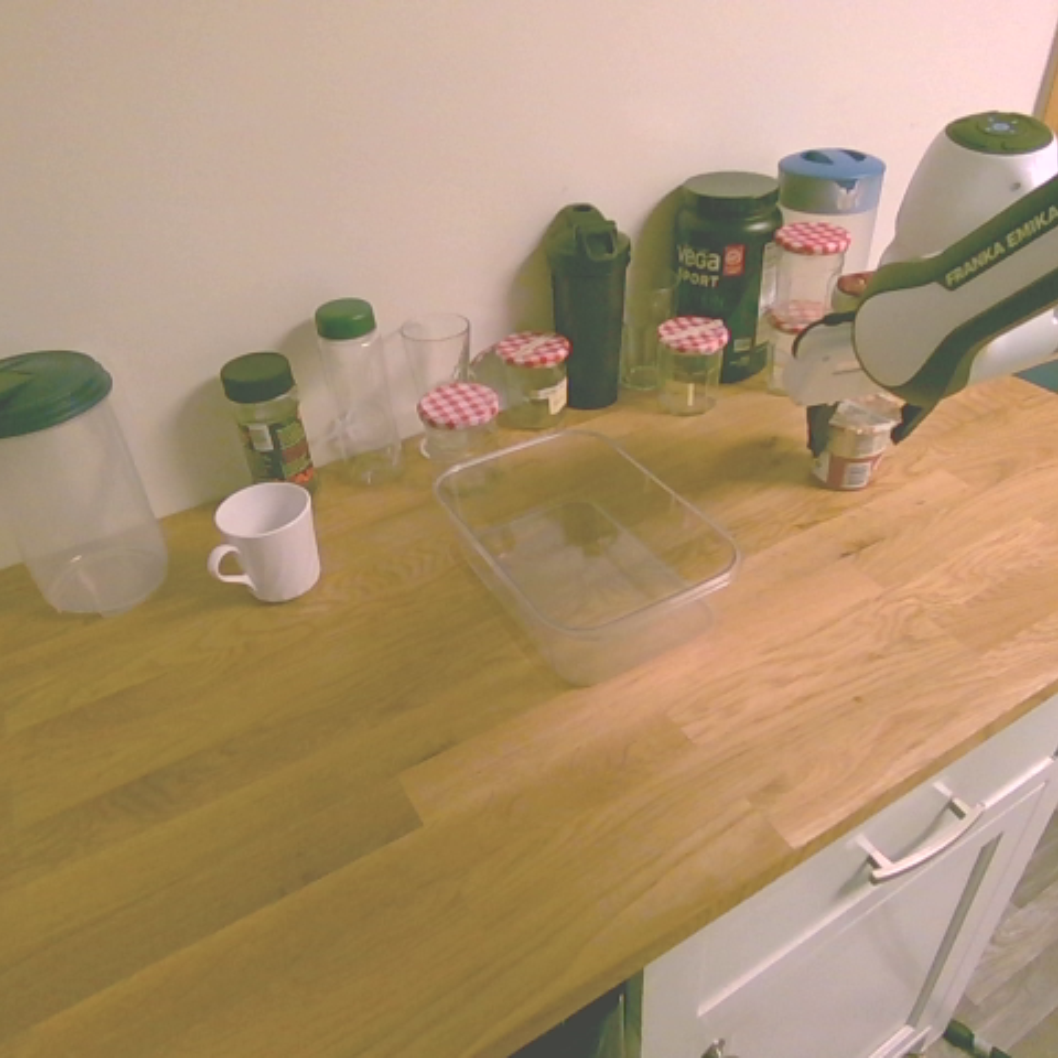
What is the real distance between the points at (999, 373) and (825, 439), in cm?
26.4
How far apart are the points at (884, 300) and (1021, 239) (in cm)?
10.4
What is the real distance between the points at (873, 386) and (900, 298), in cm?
22.7
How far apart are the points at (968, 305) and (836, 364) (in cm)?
22.8
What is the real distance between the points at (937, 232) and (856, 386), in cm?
17.1
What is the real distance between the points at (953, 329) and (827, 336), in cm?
19.9
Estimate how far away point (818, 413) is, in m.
0.82
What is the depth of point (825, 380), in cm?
75.9
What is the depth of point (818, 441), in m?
0.85
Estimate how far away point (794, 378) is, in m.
0.76
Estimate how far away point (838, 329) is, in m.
0.73
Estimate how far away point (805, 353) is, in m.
0.74
